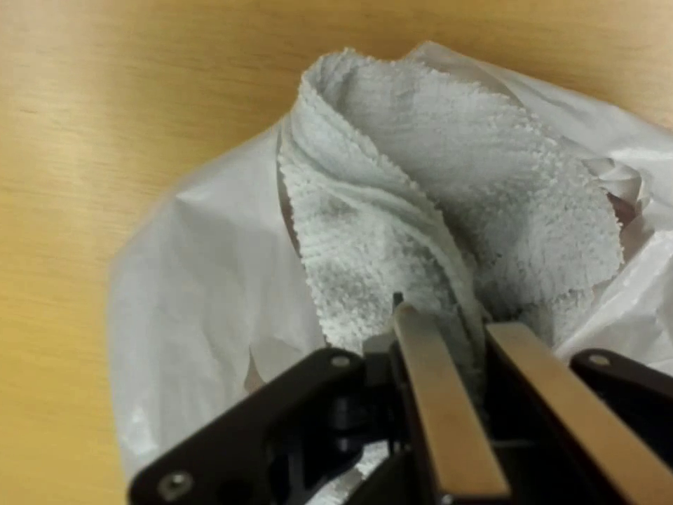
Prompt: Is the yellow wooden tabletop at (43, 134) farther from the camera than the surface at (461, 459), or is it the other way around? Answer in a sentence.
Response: Ranking the yellow wooden tabletop at (43, 134) and the surface at (461, 459) by depth, the farther comes out as the yellow wooden tabletop at (43, 134).

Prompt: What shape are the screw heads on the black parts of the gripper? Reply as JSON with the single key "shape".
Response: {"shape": "round"}

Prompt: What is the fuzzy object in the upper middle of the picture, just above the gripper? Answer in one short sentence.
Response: It is a white fabric cloth, like a small towel.

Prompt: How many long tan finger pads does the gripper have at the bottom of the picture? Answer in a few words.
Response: Two finger pads.

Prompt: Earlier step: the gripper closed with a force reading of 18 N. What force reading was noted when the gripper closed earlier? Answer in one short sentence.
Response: The force reading was 18 N.

